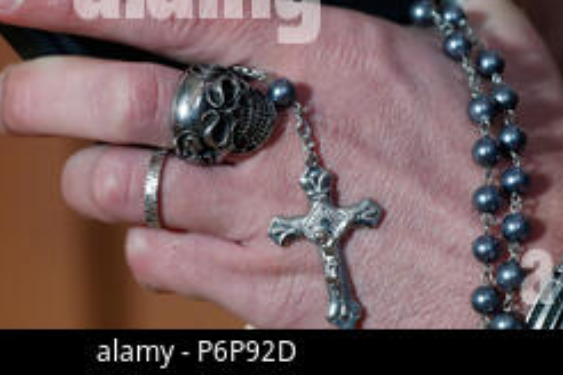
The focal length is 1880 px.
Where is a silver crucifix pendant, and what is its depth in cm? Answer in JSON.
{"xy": [328, 238], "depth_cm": 41.0}
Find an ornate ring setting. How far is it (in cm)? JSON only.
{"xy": [225, 113], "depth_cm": 40.2}
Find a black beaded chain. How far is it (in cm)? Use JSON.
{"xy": [493, 163], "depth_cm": 42.0}
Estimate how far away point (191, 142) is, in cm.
40.8
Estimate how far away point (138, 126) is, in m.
0.41
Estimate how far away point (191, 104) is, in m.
0.40
